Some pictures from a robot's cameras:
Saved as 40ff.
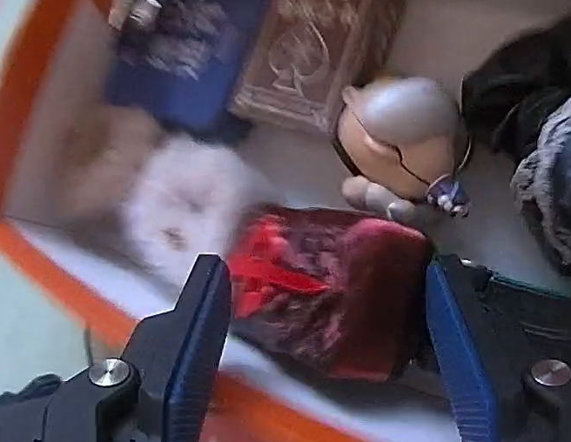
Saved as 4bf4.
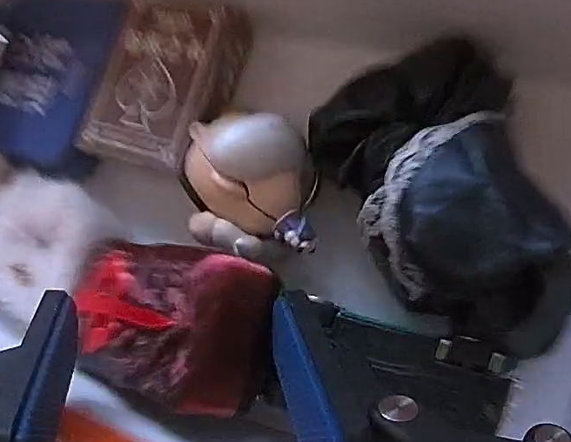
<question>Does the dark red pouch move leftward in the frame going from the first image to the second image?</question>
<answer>yes</answer>
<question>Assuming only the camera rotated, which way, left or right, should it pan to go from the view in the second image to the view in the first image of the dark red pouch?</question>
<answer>left</answer>
